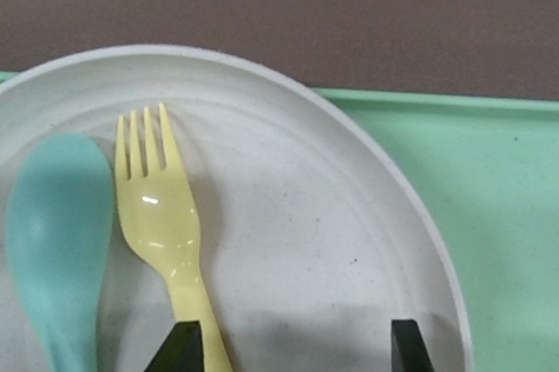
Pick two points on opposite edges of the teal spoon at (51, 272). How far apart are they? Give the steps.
Real size ≈ 2.7 cm
Opposite edges: (9, 268), (102, 277)
Apparent size = sqrt((102 - 9)^2 + (277 - 268)^2) = 93 px
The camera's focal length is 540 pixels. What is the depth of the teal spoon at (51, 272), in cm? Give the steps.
Depth = focal length * real size / apparent size = 540 * 2.7 / 93 = 15.7 cm
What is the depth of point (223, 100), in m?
0.17
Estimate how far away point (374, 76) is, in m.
0.19
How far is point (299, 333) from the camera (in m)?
0.17
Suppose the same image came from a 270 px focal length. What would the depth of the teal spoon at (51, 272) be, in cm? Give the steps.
Depth = focal length * real size / apparent size = 270 * 2.7 / 93 = 7.8 cm
